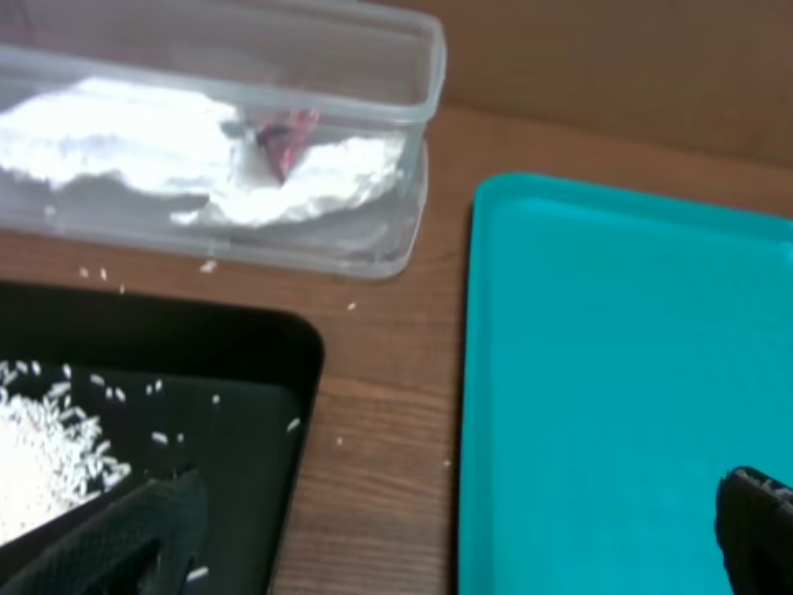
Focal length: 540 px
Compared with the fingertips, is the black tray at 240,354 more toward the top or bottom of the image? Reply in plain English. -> The black tray at 240,354 is closer to the top edge than the fingertips.
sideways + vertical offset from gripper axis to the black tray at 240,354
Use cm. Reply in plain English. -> The gripper should go 10.0 cm to the left and 5.5 cm down.
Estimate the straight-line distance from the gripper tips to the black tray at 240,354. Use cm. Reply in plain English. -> That's about 17.6 cm.
